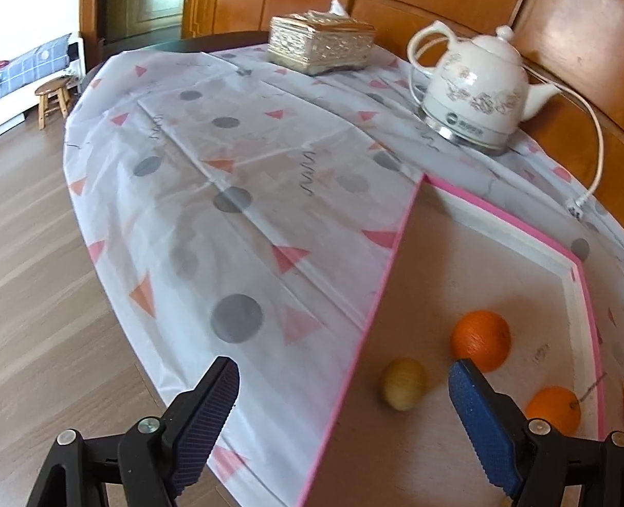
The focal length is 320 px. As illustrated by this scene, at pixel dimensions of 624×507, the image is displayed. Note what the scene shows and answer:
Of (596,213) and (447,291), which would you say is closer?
(447,291)

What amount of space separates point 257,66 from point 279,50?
52 millimetres

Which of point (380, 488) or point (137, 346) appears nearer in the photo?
point (380, 488)

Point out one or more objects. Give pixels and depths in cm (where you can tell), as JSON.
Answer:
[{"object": "pink-rimmed box", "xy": [387, 289]}, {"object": "smaller yellowish fruit", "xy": [403, 384], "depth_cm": 14.1}, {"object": "large orange", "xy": [480, 340], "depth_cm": 15.3}]

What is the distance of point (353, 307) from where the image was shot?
0.638 feet

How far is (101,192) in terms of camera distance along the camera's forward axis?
246mm

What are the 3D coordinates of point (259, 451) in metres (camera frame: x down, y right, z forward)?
(0.103, -0.030, 0.141)

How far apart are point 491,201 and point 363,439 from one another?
292 mm

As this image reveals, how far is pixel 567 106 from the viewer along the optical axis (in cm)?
35.3

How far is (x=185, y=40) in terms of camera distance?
58.4 cm

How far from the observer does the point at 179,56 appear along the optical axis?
0.47 metres

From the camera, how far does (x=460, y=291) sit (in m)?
0.21

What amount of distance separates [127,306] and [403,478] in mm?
208

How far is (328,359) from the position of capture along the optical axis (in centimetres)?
17.0

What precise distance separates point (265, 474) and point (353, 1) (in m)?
0.85

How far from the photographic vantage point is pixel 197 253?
205mm

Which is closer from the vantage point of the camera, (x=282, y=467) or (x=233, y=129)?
(x=282, y=467)

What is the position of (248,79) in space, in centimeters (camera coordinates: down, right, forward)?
(-26.7, -10.3, 42.6)
